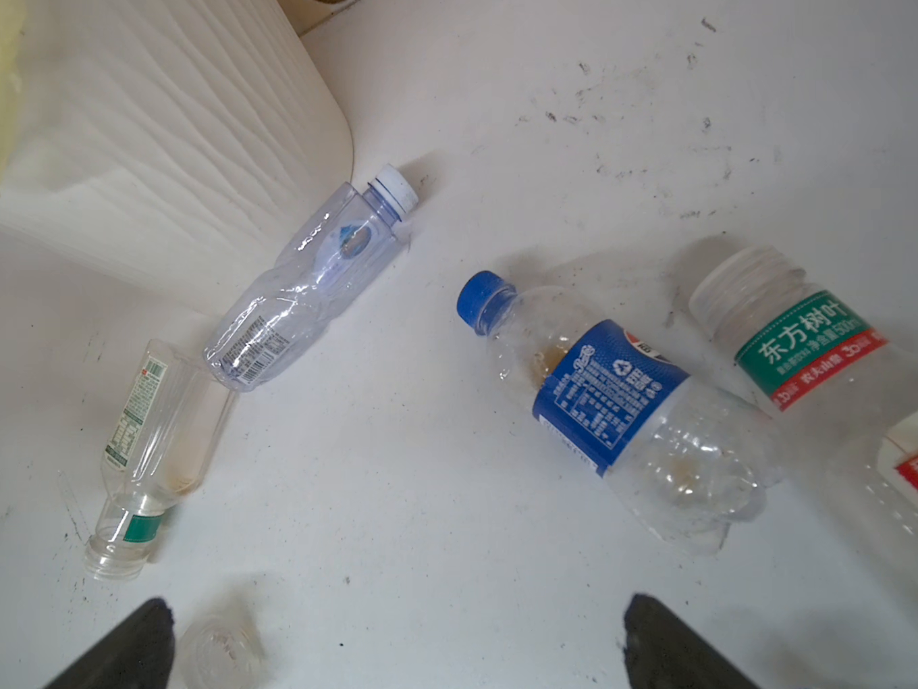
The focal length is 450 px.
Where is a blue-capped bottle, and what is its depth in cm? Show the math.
Pixel: (674, 440)
Endpoints: (577, 454), (646, 345)
Size in the image = √((646 - 577)² + (454 - 345)²) = 129 px
Actual size ≈ 5.3 cm
Distance = focal length · actual size / size in the image = 450 · 5.3 / 129 = 18.5 cm
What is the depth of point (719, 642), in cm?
20.0
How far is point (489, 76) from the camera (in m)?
0.345
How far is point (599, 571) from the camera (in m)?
0.227
